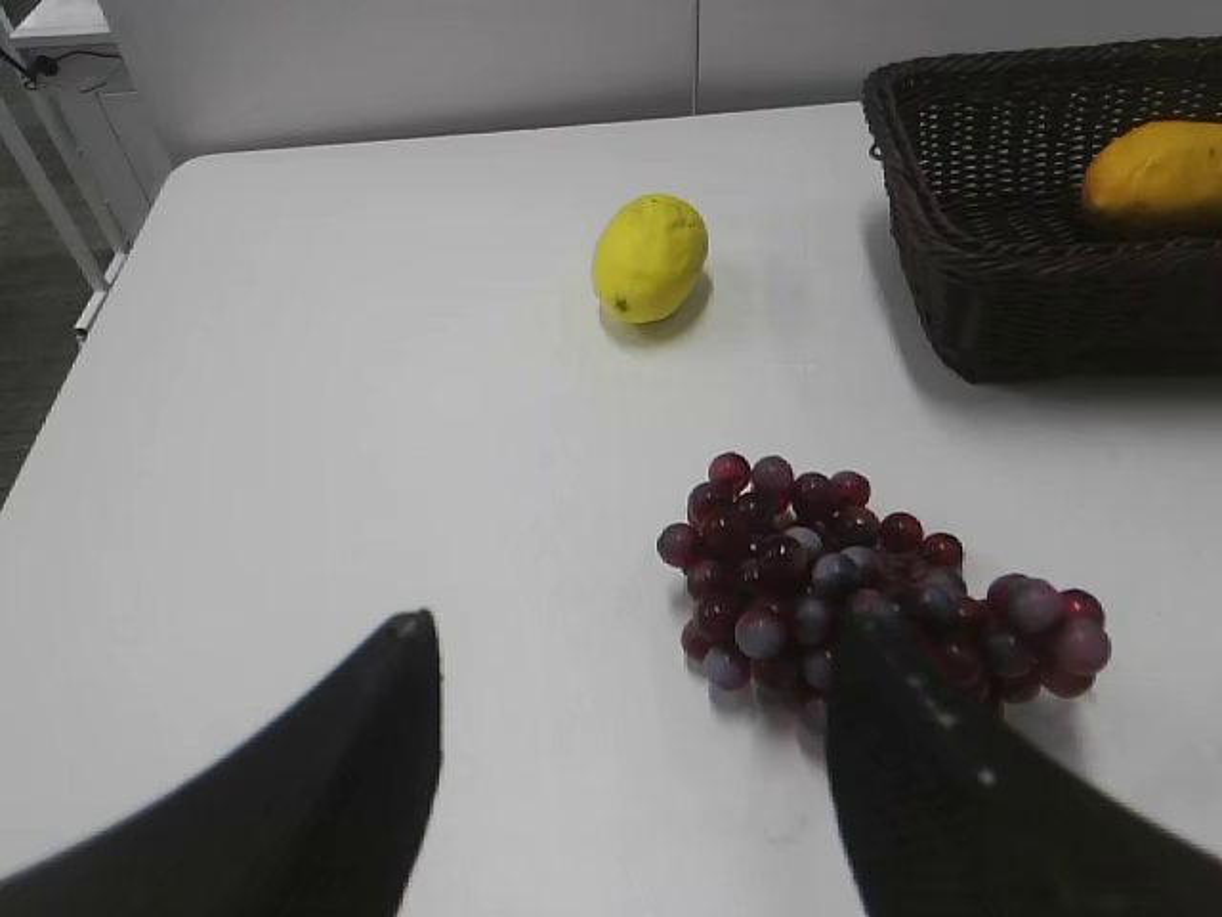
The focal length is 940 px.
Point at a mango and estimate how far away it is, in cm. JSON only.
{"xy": [1156, 174], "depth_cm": 46.2}
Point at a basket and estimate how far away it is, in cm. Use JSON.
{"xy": [1043, 289], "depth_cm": 39.8}
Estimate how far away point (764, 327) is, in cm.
51.0
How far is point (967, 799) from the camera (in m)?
0.079
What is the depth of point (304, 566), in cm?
42.6
